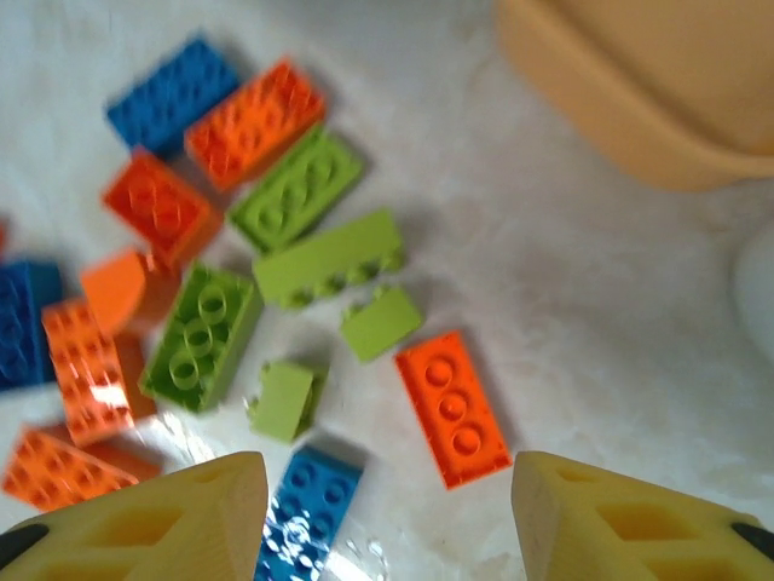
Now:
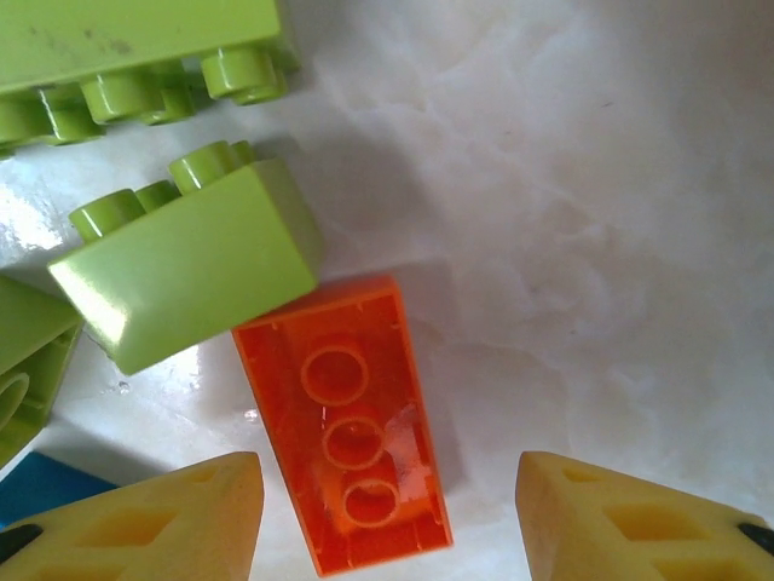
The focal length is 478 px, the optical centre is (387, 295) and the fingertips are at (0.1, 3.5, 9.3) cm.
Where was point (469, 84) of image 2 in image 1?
[473, 249]
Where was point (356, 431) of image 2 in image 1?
[452, 405]
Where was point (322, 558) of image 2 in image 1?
[446, 477]
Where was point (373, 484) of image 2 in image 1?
[464, 432]
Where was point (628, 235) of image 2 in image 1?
[562, 298]
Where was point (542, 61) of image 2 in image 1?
[500, 235]
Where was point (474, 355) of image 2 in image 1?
[505, 366]
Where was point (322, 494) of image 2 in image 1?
[441, 439]
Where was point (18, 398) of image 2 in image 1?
[304, 407]
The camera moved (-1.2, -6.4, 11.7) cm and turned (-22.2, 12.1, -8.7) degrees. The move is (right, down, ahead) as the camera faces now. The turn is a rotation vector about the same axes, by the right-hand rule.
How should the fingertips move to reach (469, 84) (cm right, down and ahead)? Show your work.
Match in image 1: (473, 249)
Lens distortion: small
With the camera's turn undone = (473, 249) rotated by (22.2, -12.1, 8.7) degrees = (396, 55)
Disparity in x = 396 − 469 = -73 px
Pixels from centre = 396 − 387 = 9 px
Depth = (focal length × move right − pixels from centre × move ahead) / disparity = (478 × (-1.2) − 9 × 11.7) / (-73) = (-573.6 − 105.3) / (-73) = -678.9 / (-73) = 9.3 cm
Right of the camera = (x − centre x) × depth / focal length = (469 − 387) × 9.3 / 478 = 1.6 cm
Down from the camera = (y − centre y) × depth / focal length = (84 − 295) × 9.3 / 478 = -4.1 cm
Offset = (right, down, depth) − fingertips = (1.6, -4.1, 9.3) − (0.1, 3.5, 9.3) = (1.5, -7.6, 0.0) cm
If I closed now, would that point be between the fingertips? no
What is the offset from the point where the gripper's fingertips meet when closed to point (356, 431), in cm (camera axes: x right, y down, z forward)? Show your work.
Match in image 1: (452, 405)
Lens distortion: small
With the camera's turn undone = (452, 405) rotated by (22.2, -12.1, 8.7) degrees = (347, 218)
Disparity in y = 218 − 431 = -213 px
Pixels from centre = 218 − 295 = -77 px
Depth = (focal length × move down − pixels from centre × move ahead) / disparity = (478 × (-6.4) − (-77) × 11.7) / (-213) = (-3059.2 − (-900.9)) / (-213) = -2158.3 / (-213) = 10.1 cm
Right of the camera = (x − centre x) × depth / focal length = (356 − 387) × 10.1 / 478 = -0.7 cm
Down from the camera = (y − centre y) × depth / focal length = (431 − 295) × 10.1 / 478 = 2.9 cm
Offset = (right, down, depth) − fingertips = (-0.7, 2.9, 10.1) − (0.1, 3.5, 9.3) = (-0.8, -0.6, 0.8) cm
If I closed now, would that point be between the fingertips? maybe
